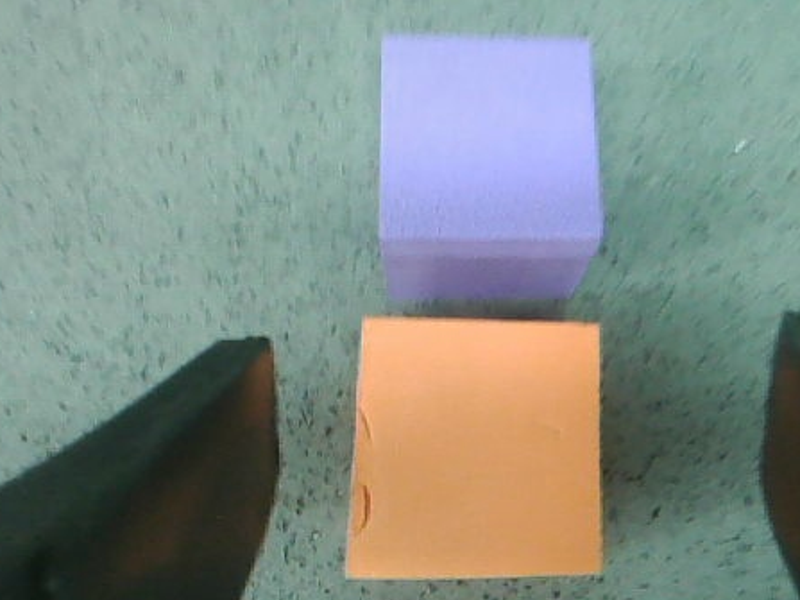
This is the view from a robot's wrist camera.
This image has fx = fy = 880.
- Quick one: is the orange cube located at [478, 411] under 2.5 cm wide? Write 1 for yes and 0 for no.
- 0
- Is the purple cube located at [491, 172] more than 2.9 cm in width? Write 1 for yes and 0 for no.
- 1
